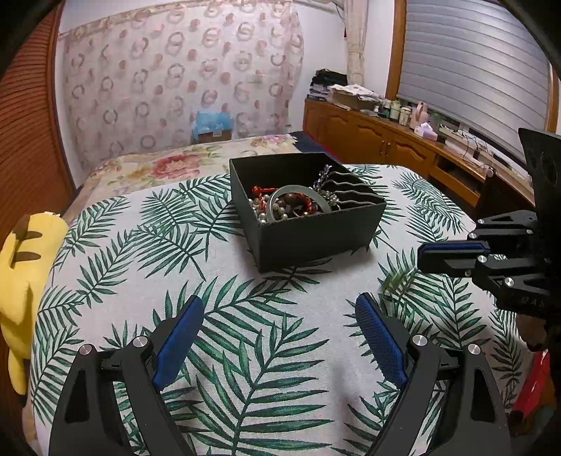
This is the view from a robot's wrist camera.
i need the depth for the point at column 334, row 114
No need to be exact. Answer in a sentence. The depth is 66 in.
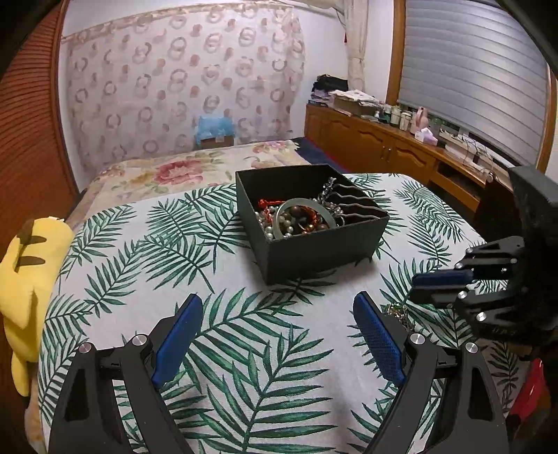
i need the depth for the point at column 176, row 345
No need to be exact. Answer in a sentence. The depth is 3 in.
